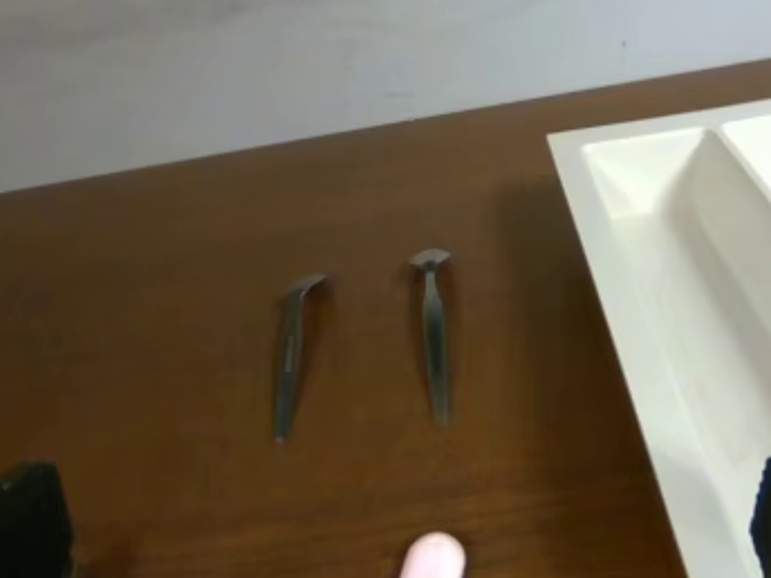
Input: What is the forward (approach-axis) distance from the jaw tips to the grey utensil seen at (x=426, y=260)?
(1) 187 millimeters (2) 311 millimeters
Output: 2
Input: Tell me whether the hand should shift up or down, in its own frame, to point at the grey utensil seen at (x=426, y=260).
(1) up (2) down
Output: 2
